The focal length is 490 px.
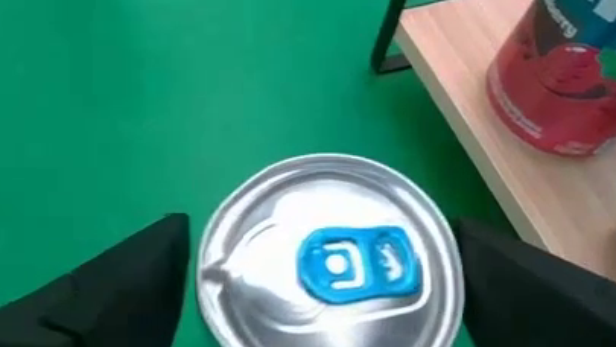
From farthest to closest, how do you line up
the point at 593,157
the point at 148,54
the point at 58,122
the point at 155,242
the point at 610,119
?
the point at 148,54, the point at 58,122, the point at 593,157, the point at 610,119, the point at 155,242

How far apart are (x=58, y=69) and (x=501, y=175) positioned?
241mm

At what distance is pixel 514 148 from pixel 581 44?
0.061 meters

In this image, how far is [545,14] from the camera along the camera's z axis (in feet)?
0.630

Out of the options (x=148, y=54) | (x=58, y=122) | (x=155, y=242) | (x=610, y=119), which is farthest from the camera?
(x=148, y=54)

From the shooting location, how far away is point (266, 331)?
0.090 metres

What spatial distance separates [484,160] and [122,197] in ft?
0.571

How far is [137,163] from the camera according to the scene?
250 millimetres

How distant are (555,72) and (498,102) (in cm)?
3.8

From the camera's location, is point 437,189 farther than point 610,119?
Yes

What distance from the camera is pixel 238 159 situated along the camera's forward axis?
0.852ft

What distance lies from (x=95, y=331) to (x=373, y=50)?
25.8 cm

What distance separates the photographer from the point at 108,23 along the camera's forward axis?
292mm

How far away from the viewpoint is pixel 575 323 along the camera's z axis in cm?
7.0

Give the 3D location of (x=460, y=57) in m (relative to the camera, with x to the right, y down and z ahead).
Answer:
(0.077, -0.059, 0.254)

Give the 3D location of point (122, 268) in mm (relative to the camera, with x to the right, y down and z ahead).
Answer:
(-29, 15, 75)

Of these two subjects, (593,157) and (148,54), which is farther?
(148,54)

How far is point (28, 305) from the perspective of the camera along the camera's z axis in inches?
2.49

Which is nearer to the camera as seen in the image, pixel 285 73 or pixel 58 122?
pixel 58 122

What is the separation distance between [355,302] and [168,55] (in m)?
0.234

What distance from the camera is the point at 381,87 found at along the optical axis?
0.298 metres

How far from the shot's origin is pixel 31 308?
62mm

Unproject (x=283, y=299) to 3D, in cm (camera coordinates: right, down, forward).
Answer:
(-0.5, 2.3, 9.2)
